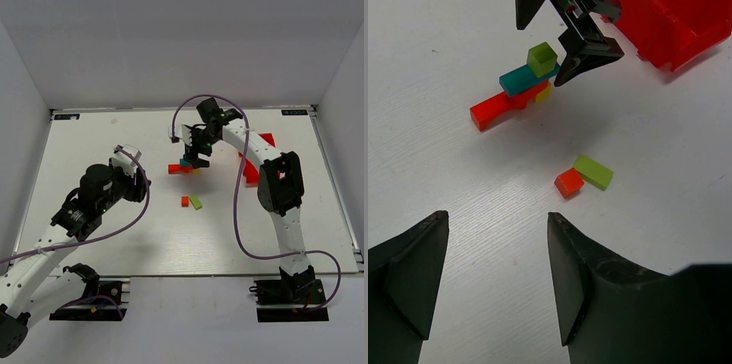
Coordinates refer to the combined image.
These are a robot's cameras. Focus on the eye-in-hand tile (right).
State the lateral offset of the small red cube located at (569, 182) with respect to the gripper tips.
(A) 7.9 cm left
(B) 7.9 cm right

B

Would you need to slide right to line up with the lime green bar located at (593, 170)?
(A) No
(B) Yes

B

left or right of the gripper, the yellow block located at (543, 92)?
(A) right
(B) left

A

